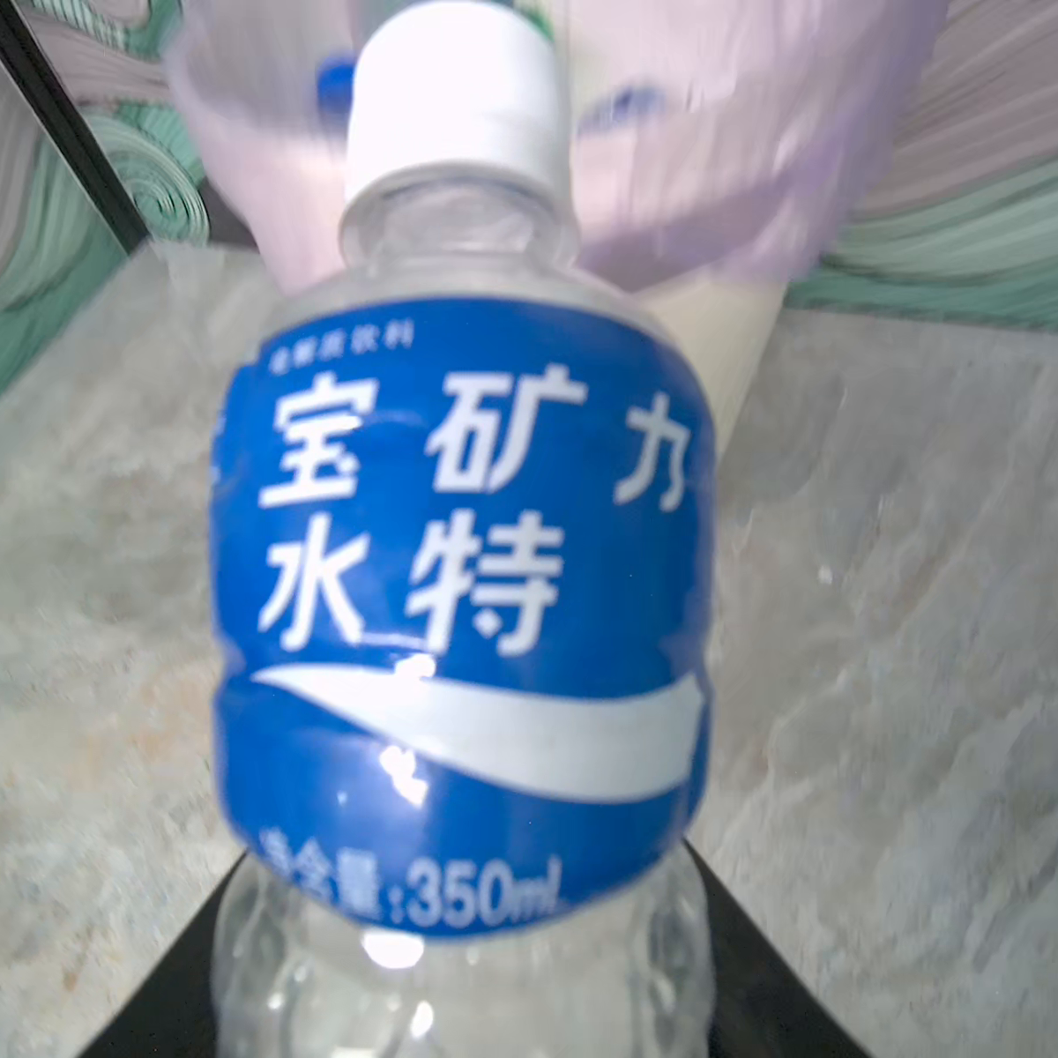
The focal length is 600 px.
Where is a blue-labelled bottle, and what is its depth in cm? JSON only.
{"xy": [462, 453], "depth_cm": 5.6}
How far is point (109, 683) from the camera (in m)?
0.432
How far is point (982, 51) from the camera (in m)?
0.387
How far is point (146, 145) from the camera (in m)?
0.695
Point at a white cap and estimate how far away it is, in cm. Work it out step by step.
Pixel: (456, 75)
Opposite edges: (353, 100), (567, 101)
Size in the image = √((567 − 353)² + (101 − 100)²) = 214 px
Real size ≈ 2.9 cm
Depth = focal length × real size ÷ size in the image = 600 × 2.9 ÷ 214 = 8.1 cm
